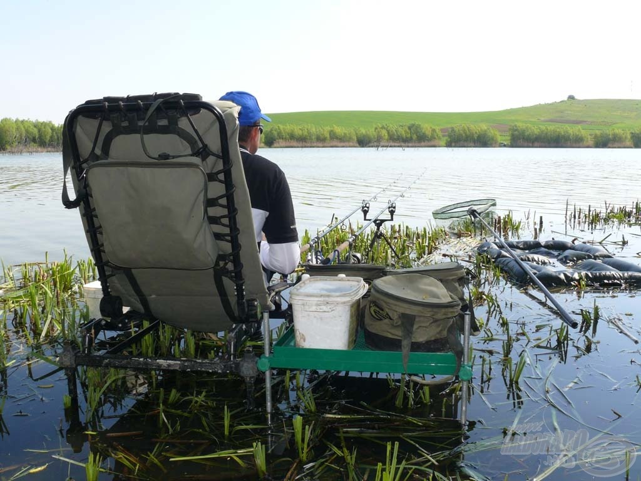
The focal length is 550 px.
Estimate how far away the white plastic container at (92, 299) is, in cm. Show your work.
Opposite edges: (90, 281), (97, 319)
True size ≈ 32.3 cm
Size in the image = √((97 - 90)² + (319 - 281)²) = 39 px
Depth = focal length · true size / size in the image = 550 · 32.3 / 39 = 455.5 cm
